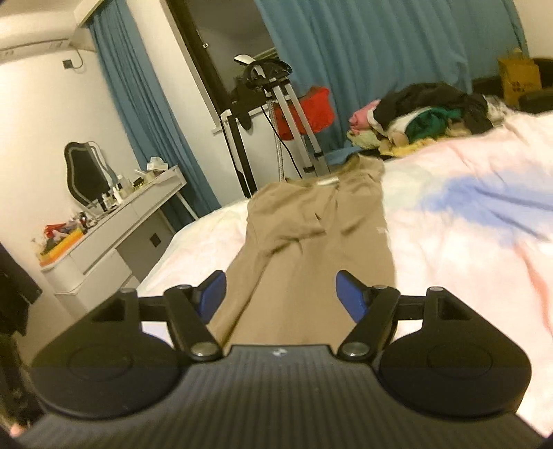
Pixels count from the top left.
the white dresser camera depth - 1.22 meters.
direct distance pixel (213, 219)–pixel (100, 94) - 1.85 meters.
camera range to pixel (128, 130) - 1.78 meters.
